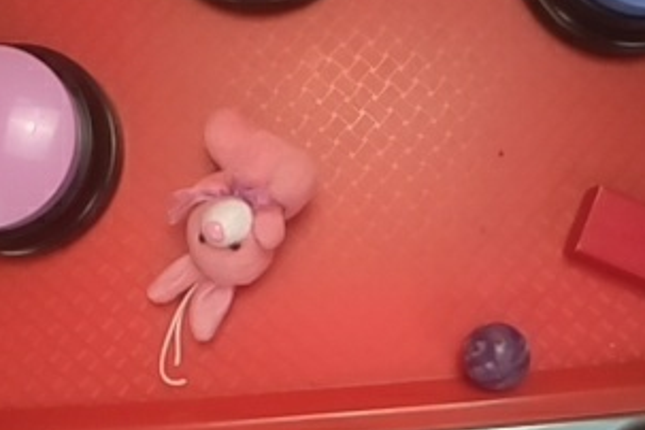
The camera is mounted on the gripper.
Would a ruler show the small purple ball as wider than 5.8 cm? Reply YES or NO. NO
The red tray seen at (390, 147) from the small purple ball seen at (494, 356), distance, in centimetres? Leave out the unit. 9.4
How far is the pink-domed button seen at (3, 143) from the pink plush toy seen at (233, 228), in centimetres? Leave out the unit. 9.2
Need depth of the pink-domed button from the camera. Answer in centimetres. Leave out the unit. 25.6
